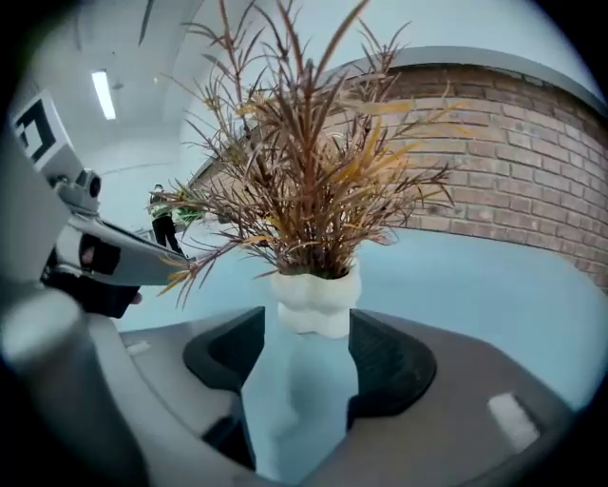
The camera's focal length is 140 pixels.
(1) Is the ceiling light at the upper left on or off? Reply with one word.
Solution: On
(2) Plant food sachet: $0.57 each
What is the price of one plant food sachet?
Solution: One plant food sachet costs $0.57.
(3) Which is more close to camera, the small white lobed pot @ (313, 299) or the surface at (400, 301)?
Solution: small white lobed pot @ (313, 299)
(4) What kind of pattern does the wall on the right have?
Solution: It has a brick pattern, with rows of brownish bricks separated by lighter lines.
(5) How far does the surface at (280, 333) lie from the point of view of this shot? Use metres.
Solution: 0.150
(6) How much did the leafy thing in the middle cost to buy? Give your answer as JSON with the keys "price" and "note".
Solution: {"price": null, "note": "The photo doesn't show what it cost, so I can't tell."}
